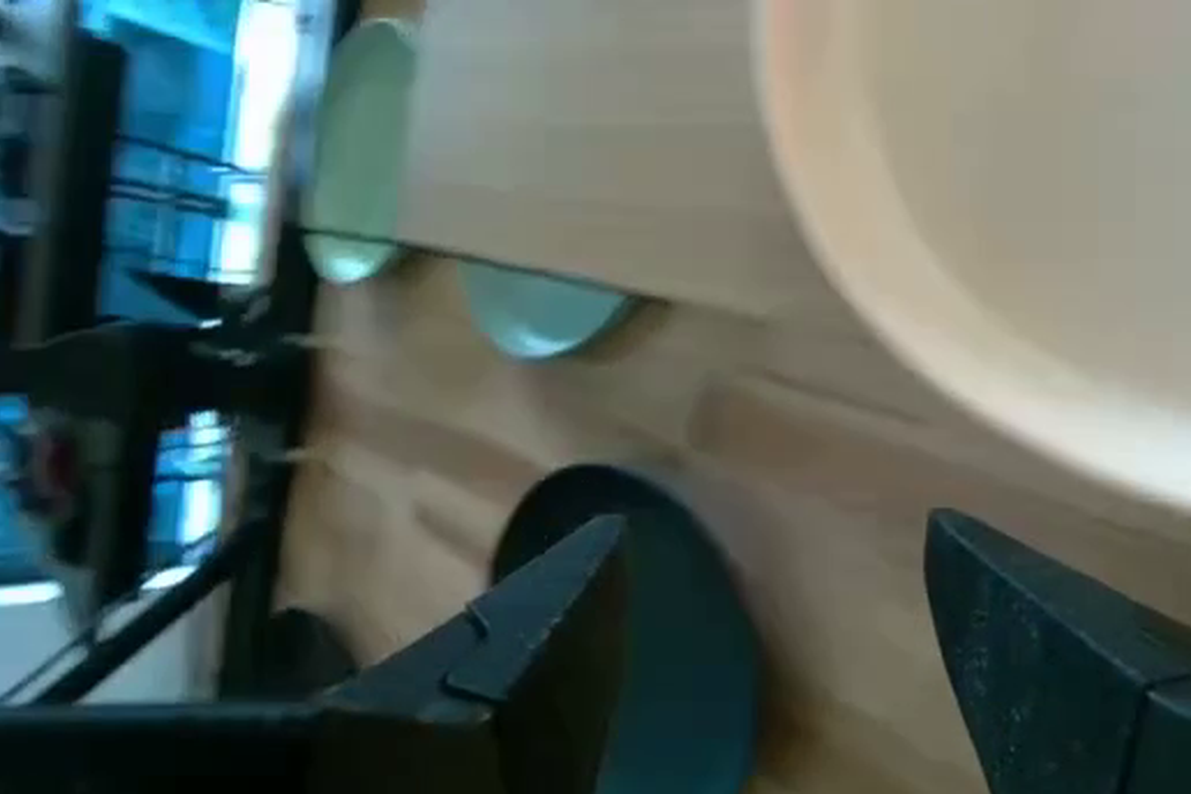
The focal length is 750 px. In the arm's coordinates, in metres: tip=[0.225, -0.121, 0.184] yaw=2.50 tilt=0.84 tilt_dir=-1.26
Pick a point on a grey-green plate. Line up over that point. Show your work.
Grey-green plate: pixel (541, 312)
Spot straight below the gripper: (1129, 508)
Offset right in the picture ~ -0.319 m
Offset up in the picture ~ 0.113 m
Picture right, in the arm's axes = (cos(yaw), sin(yaw)) = (cos(2.50), sin(2.50)) = (-0.801, 0.598)
Picture up, in the arm's axes = (-sin(yaw), cos(yaw)) = (-0.598, -0.801)
Move = offset right * picture right + offset up * picture up = -0.319 * (-0.801, 0.598) + 0.113 * (-0.598, -0.801) = (0.188, -0.281) m
New position = tip + move = (0.225, -0.121) + (0.188, -0.281) = (0.413, -0.402) m
Length of the move = sqrt(0.188**2 + (-0.281)**2) = 0.338 m
Lined up before moving (within 0.02 m)? 0.338 >= 0.02, so no
